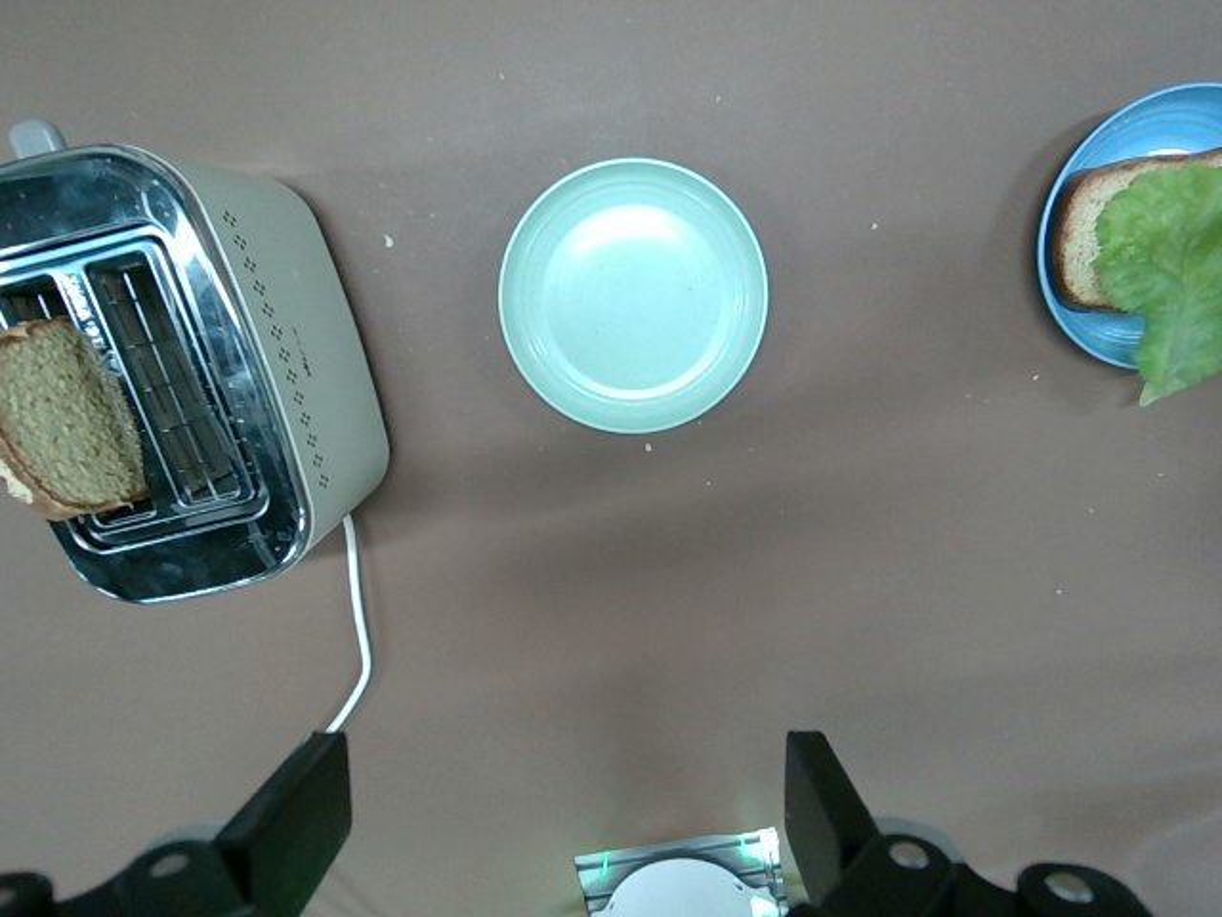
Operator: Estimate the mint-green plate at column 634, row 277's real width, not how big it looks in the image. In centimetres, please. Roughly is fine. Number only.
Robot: 20
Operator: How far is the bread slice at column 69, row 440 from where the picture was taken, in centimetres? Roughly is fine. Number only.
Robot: 39
